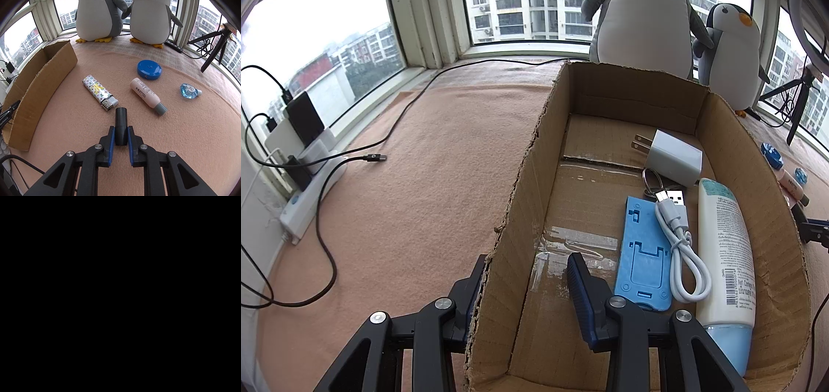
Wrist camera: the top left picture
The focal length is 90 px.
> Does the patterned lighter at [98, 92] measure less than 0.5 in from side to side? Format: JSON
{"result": false}
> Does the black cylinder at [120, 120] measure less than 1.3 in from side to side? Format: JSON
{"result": true}
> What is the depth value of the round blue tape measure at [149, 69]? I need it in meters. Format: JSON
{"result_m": 0.163}
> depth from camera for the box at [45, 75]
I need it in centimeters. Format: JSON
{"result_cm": 12.1}
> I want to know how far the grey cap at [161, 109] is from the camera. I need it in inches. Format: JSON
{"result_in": 4.9}
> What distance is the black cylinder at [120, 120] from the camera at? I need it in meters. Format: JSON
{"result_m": 0.121}
